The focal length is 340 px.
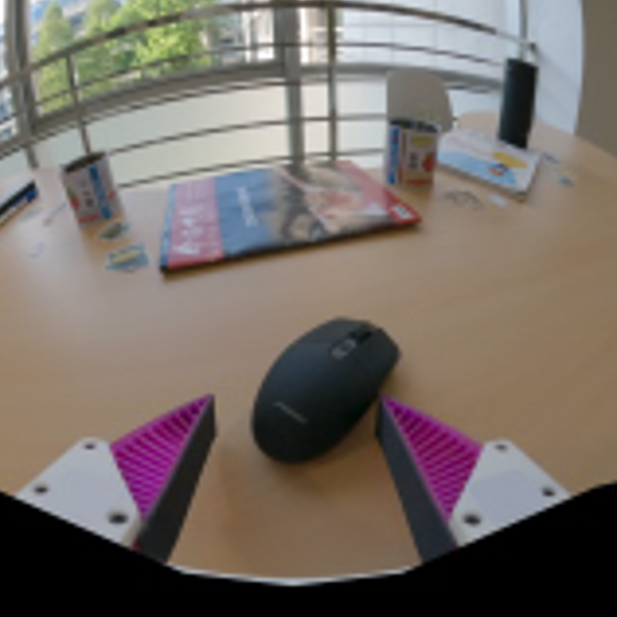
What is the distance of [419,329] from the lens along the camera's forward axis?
256mm

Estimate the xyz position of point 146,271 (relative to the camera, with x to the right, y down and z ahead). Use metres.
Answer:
(-0.161, -0.035, 0.313)

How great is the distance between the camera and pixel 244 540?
0.494 ft

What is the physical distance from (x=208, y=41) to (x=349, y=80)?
2.437 feet

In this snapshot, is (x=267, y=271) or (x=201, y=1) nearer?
(x=267, y=271)

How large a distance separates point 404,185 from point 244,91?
4.692 ft

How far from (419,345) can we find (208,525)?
0.188 metres

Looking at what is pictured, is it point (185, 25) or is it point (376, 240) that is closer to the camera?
point (376, 240)

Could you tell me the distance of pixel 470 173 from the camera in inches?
17.85

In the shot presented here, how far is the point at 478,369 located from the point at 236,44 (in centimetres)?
173.4

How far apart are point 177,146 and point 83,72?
0.700 meters

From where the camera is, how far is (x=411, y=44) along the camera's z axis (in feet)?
4.474

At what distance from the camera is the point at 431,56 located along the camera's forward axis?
144.0 centimetres

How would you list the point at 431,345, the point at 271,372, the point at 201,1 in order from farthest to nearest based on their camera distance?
the point at 201,1 → the point at 431,345 → the point at 271,372

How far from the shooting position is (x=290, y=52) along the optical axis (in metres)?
1.326

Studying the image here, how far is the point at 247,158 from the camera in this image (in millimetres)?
1697

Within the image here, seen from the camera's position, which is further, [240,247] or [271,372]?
[240,247]

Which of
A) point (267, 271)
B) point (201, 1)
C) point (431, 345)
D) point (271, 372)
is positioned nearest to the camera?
point (271, 372)

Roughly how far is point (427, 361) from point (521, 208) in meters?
0.319

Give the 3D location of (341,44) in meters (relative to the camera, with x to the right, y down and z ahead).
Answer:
(0.180, -1.270, 1.293)

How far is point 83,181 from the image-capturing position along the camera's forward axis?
342 mm

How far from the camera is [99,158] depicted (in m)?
0.377

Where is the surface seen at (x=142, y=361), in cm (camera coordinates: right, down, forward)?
(-12.5, 4.2, 23.6)
